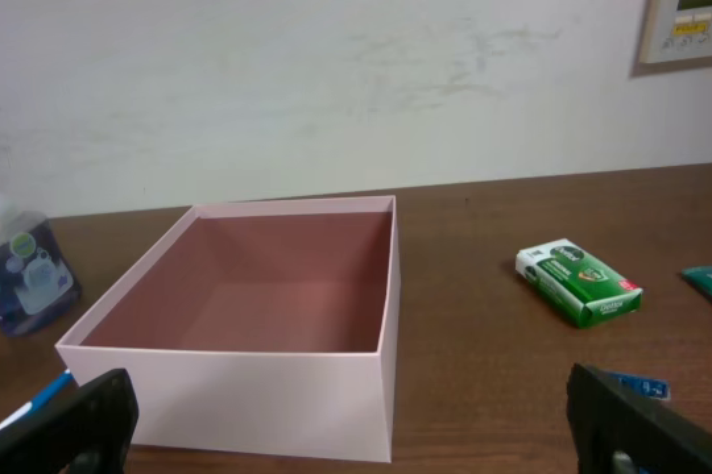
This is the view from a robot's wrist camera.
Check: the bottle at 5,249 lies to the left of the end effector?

Yes

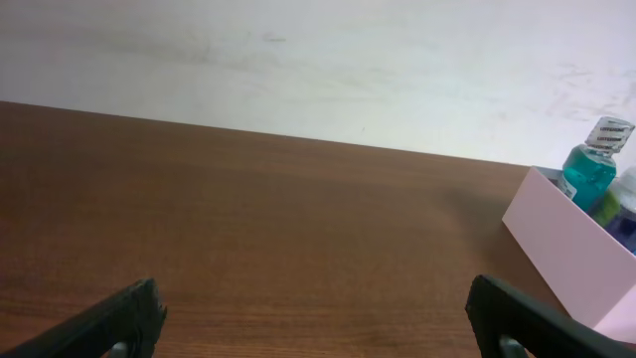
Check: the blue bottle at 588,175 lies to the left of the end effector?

No

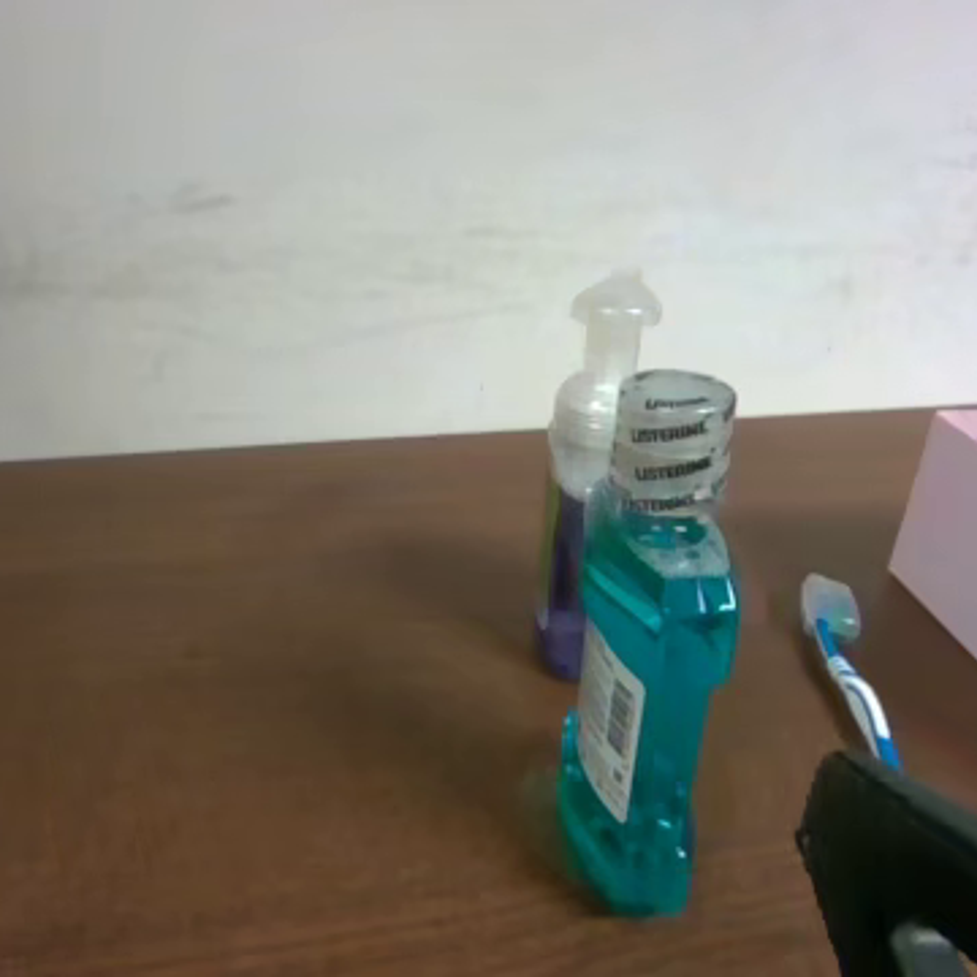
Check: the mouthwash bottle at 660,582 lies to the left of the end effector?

No

